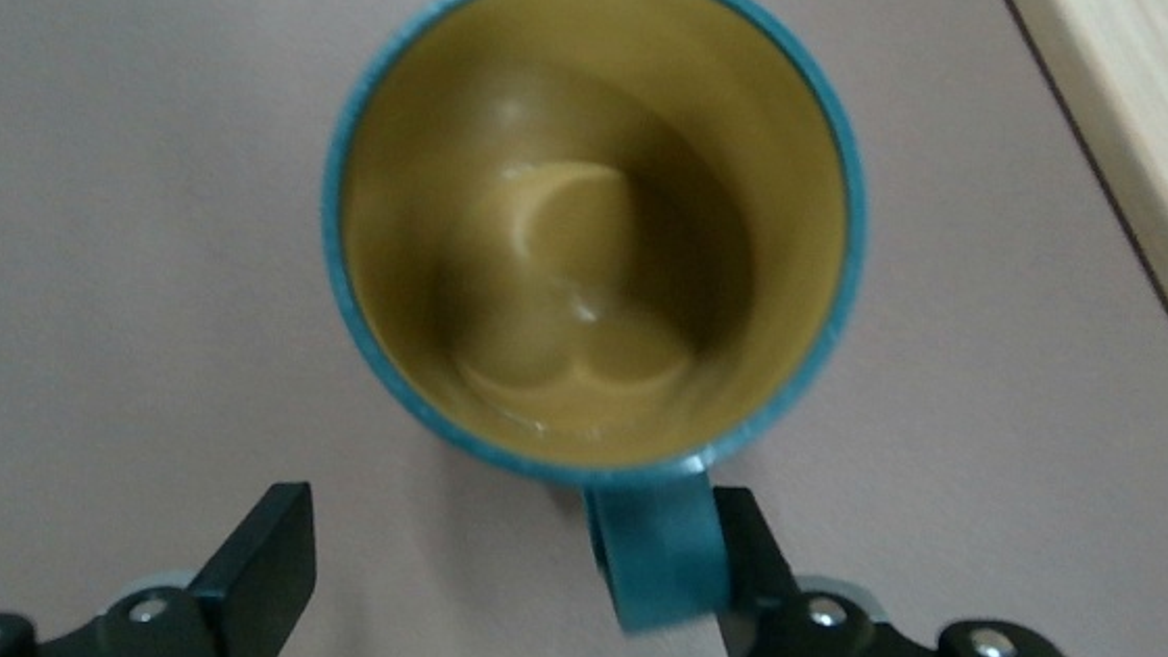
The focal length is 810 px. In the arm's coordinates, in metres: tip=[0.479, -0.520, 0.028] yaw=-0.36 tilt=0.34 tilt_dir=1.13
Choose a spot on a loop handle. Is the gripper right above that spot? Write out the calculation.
Loop handle: pixel (649, 551)
Spot straight below the gripper: (516, 526)
Error right in the picture ≈ 0.023 m
Error up in the picture ≈ 0.003 m
Picture right, in the arm's axes = (cos(yaw), sin(yaw)) = (cos(-0.36), sin(-0.36)) = (0.936, -0.352)
Picture up, in the arm's axes = (-sin(yaw), cos(yaw)) = (0.352, 0.936)
Move = error right × picture right + error up × picture up = 0.023 × (0.936, -0.352) + 0.003 × (0.352, 0.936) = (0.023, -0.005) m
New position = tip + move = (0.479, -0.520) + (0.023, -0.005) = (0.502, -0.525) m
Length of the move = √(0.023² + (-0.005)²) = 0.024 m
Lined up (within 0.02 m)? 0.024 ≥ 0.02, so no
